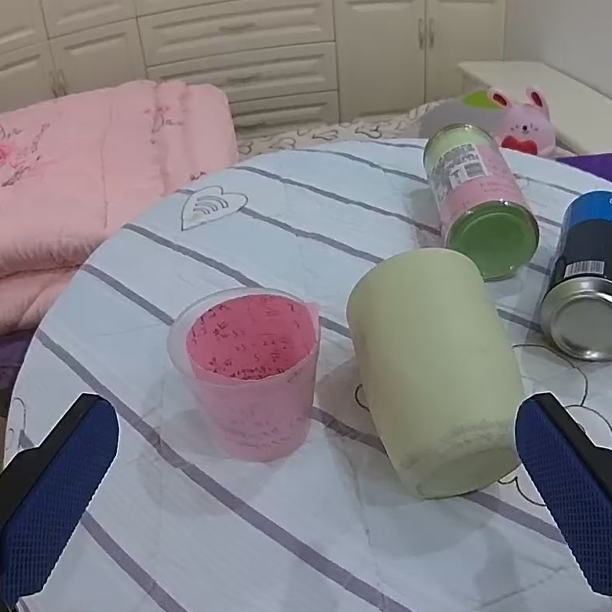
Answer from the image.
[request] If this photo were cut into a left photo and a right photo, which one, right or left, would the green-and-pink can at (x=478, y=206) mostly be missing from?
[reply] Left
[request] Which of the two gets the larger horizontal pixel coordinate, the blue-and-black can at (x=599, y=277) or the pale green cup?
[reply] The blue-and-black can
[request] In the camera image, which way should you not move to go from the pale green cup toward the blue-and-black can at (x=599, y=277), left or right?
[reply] Left
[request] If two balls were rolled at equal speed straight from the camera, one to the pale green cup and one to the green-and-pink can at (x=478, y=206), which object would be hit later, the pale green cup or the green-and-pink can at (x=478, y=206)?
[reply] The green-and-pink can
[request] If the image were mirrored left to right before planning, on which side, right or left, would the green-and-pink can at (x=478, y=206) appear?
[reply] Left
